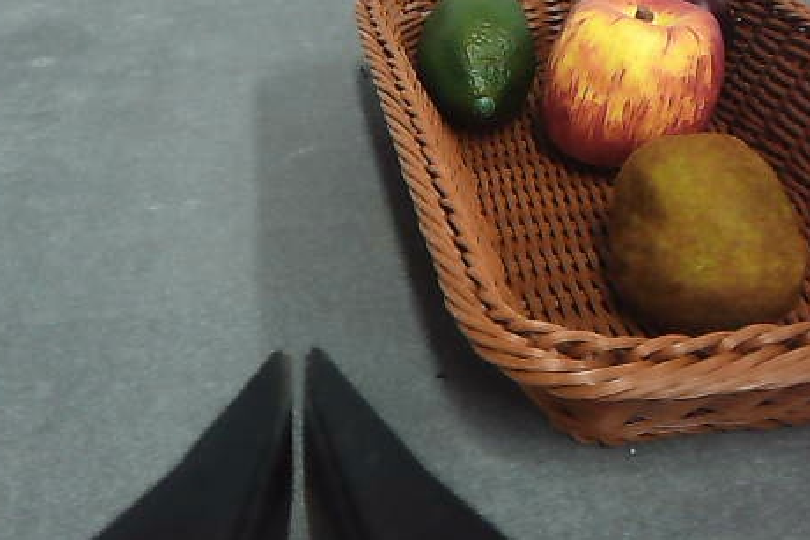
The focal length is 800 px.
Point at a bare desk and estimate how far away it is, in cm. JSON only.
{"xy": [39, 250], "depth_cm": 35.2}
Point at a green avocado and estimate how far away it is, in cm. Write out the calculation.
Position in the image: (479, 48)
Opposite edges: (418, 58), (536, 58)
Size in the image = 536 - 418 = 118 px
True size ≈ 5.4 cm
Depth = focal length · true size / size in the image = 800 · 5.4 / 118 = 36.6 cm
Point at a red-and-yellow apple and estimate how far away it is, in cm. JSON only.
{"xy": [631, 78], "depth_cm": 31.0}
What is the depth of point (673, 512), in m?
0.225
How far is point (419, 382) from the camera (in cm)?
27.2
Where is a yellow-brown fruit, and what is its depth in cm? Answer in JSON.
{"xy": [705, 233], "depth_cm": 24.6}
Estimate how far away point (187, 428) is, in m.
0.263
